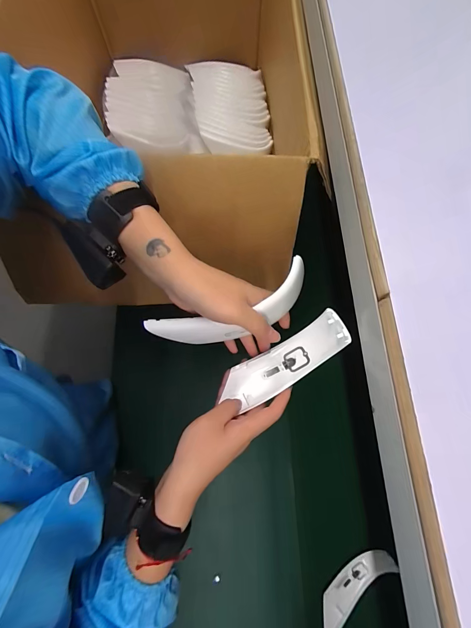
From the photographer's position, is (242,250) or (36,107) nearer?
(36,107)

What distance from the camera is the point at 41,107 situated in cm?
25.1

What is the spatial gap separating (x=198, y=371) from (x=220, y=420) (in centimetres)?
40.2

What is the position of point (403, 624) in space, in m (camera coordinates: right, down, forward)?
(0.290, 0.537, 0.509)

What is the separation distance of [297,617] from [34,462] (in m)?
0.631

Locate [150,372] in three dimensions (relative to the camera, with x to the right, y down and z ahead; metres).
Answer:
(-0.201, 0.138, 0.693)

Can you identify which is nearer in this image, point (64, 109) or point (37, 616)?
point (37, 616)

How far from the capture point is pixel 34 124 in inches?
9.93

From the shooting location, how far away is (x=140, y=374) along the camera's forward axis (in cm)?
68.9

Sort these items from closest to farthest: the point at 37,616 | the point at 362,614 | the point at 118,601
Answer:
the point at 37,616, the point at 118,601, the point at 362,614

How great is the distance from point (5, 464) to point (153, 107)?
857 millimetres

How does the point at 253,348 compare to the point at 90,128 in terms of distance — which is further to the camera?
the point at 253,348

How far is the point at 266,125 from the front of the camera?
2.466ft

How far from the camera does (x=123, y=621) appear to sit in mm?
272

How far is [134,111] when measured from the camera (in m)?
0.764

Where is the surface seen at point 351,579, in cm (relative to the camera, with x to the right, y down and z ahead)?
(22.5, 51.4, 57.1)

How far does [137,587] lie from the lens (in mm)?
284

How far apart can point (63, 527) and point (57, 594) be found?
0.046 meters

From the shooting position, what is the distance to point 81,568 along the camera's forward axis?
1.019ft

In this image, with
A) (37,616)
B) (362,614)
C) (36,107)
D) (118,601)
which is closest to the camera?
(37,616)

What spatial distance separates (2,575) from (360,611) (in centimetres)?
65.2

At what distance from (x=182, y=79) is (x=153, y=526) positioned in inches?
38.66

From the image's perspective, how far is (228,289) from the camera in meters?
0.269
